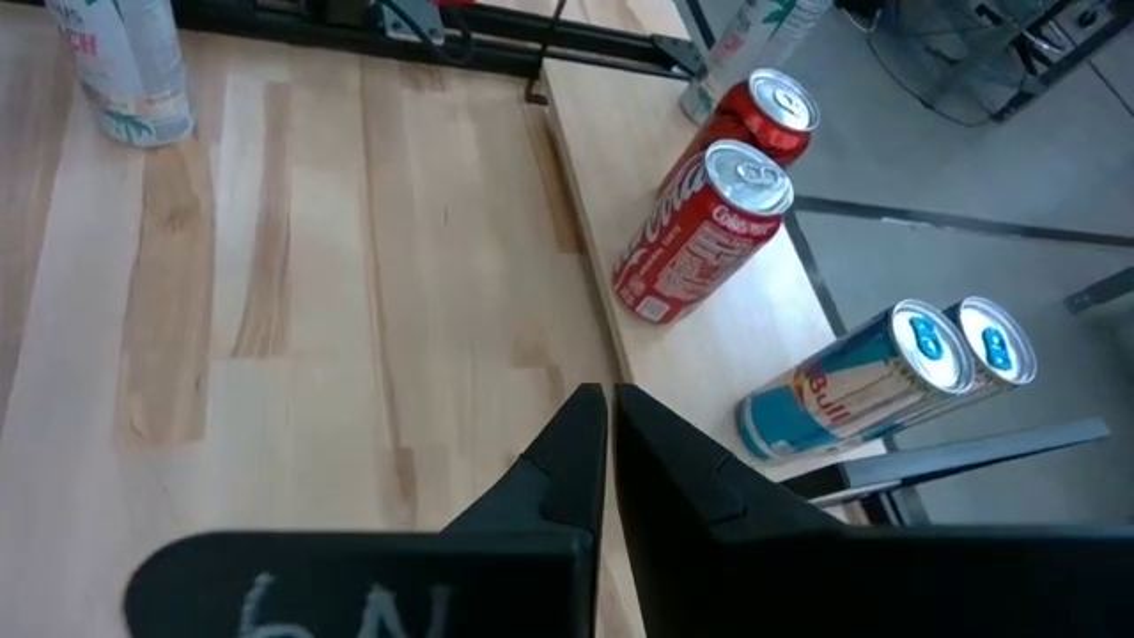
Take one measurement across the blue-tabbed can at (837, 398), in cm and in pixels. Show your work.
Actual size ≈ 13.9 cm
Edges: (747, 446), (960, 333)
Size in the image = √((960 − 747)² + (446 − 333)²) = 241 px
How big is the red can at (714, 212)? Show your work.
Actual size ≈ 12.6 cm
Edges: (625, 302), (769, 158)
Size in the image = √((769 − 625)² + (302 − 158)²) = 204 px
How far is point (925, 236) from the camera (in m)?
2.260
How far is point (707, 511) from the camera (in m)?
0.062
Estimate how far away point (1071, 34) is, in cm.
298.0
